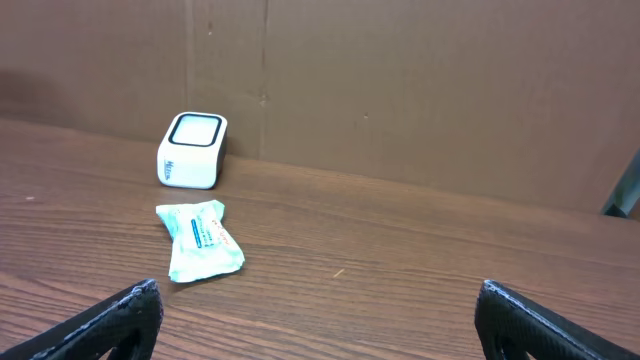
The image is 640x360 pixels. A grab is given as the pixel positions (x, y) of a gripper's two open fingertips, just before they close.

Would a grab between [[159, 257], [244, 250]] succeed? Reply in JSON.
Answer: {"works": true}

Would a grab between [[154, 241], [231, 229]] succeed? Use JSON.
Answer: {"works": true}

